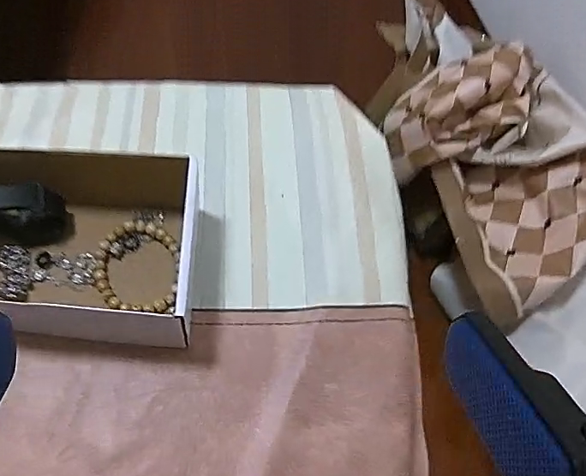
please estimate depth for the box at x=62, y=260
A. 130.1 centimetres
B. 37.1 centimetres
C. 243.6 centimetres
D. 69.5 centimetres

B

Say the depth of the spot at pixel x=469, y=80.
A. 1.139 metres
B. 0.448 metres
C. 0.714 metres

C

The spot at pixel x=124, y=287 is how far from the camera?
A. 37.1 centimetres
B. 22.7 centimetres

A

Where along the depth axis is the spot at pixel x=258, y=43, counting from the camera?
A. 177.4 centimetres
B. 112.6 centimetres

B

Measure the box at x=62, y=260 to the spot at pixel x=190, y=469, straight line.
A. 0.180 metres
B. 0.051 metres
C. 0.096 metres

A

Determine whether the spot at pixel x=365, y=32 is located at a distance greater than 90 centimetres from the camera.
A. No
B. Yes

B

